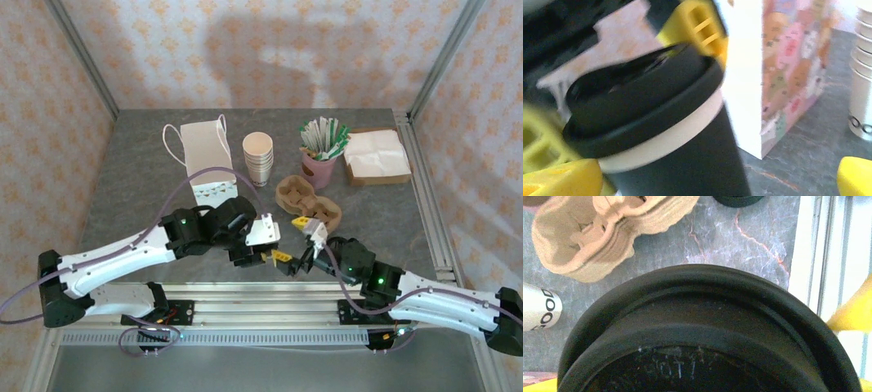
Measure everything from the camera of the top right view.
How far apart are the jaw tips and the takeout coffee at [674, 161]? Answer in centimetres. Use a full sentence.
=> The straight-line distance between the gripper tips and the takeout coffee at [674, 161] is 2.1 centimeters.
